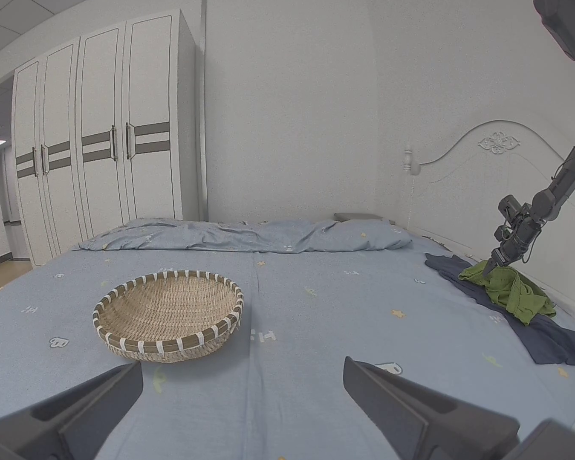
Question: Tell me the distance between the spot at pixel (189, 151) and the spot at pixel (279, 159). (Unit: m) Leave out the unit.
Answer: 0.75

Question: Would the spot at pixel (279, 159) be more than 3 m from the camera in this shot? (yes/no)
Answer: no

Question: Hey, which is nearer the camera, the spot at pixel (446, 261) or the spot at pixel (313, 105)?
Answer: spot at pixel (446, 261)

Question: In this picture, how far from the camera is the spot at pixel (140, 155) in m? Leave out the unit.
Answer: 1.20

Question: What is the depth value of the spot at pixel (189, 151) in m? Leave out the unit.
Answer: 1.51

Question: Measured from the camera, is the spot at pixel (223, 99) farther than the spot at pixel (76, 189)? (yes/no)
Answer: yes

